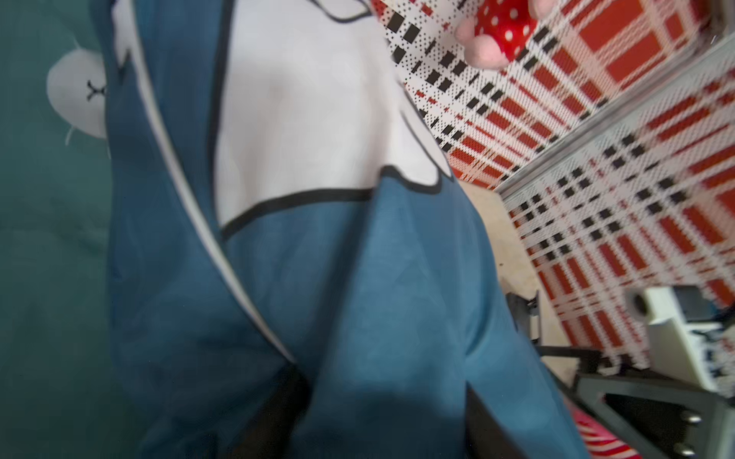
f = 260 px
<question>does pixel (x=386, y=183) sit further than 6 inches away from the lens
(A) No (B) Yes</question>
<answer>(A)</answer>
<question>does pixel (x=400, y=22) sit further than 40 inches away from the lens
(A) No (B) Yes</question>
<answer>(A)</answer>
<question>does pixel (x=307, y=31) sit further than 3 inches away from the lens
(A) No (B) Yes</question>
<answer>(B)</answer>
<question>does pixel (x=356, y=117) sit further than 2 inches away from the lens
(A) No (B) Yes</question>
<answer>(B)</answer>
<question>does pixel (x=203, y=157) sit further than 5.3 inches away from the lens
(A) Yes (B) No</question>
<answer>(B)</answer>
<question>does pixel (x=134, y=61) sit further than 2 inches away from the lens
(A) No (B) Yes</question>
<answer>(B)</answer>
